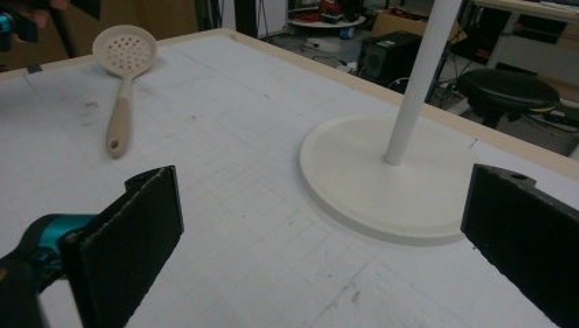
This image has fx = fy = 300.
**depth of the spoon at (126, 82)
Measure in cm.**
The camera is 46.7cm from the spoon at (126, 82).

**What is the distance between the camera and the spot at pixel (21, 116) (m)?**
Approximately 0.394m.

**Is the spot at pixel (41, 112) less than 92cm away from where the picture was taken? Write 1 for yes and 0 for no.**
1

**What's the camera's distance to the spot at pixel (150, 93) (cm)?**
Approximately 45.8cm.

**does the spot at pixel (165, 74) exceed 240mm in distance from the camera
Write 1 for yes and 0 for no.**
1

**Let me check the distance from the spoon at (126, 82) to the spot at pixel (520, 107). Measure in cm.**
110.4cm

